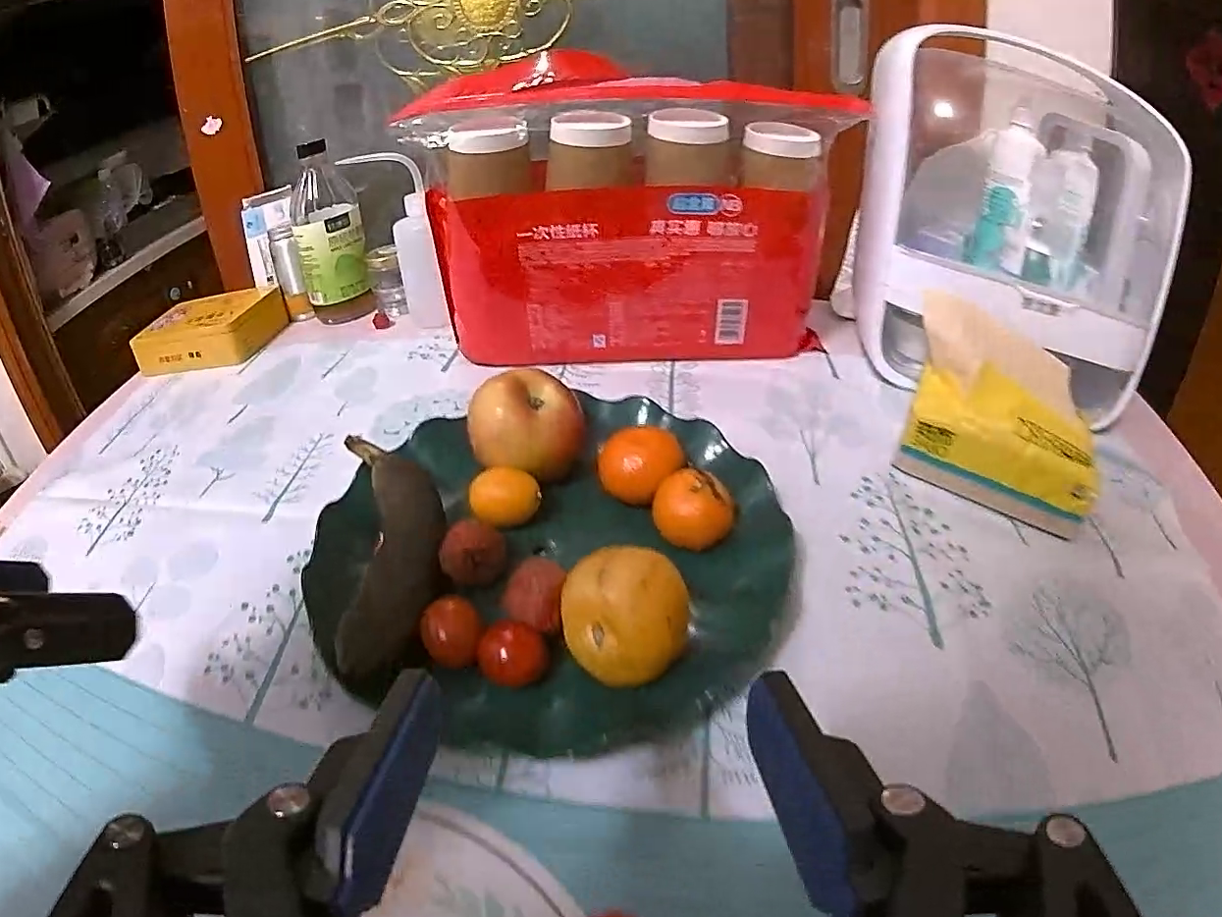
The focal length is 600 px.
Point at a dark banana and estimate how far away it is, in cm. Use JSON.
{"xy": [396, 566], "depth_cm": 26.3}
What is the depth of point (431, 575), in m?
0.271
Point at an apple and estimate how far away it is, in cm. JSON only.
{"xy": [525, 423], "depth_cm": 30.9}
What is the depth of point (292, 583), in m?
0.304
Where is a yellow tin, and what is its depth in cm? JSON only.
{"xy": [209, 330], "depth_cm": 50.0}
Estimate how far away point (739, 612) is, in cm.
25.7
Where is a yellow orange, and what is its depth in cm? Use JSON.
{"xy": [626, 600], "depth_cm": 22.2}
